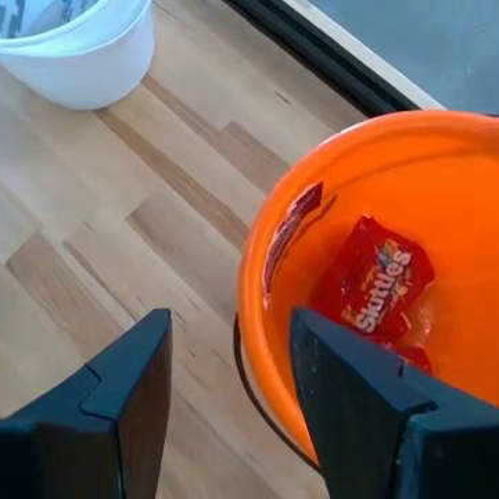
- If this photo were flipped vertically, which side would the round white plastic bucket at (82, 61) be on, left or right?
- Left.
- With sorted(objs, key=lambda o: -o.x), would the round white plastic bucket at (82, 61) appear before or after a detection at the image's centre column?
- After.
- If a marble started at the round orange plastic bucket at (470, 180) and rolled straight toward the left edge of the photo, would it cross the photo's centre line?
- Yes.
